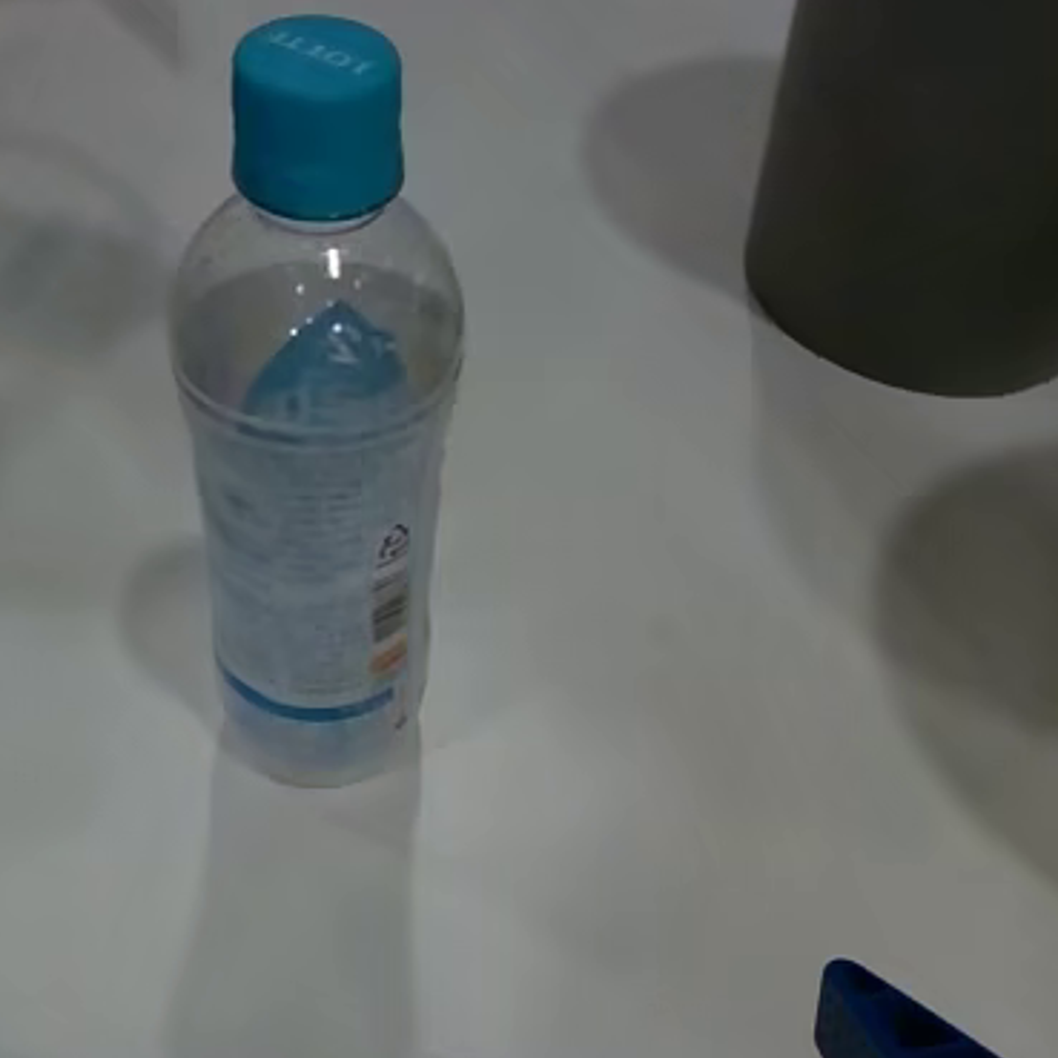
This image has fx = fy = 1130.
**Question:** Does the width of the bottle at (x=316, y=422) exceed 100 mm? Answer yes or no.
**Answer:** No

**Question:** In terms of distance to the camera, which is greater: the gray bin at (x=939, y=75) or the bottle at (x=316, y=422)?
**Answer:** The gray bin

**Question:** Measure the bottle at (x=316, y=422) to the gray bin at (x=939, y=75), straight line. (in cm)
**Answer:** 28.9 cm

